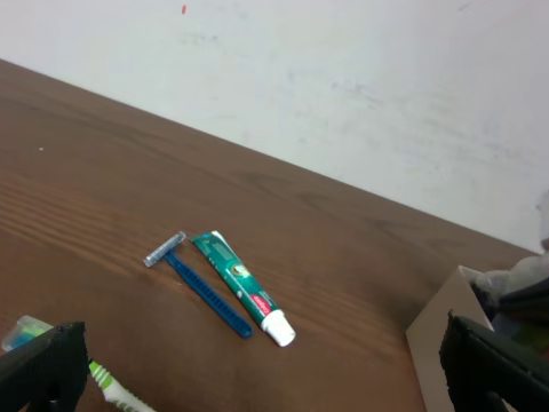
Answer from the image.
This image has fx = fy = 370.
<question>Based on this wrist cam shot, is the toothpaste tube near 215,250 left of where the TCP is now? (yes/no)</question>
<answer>Yes</answer>
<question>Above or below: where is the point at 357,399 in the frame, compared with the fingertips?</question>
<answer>The point at 357,399 appears below the fingertips in the frame.</answer>
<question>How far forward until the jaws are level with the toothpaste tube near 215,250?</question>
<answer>235 mm more.</answer>
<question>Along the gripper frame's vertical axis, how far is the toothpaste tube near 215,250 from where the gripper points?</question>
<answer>It's 124 mm down.</answer>
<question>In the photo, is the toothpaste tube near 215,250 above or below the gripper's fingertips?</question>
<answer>The toothpaste tube near 215,250 appears above the gripper's fingertips in the photo.</answer>
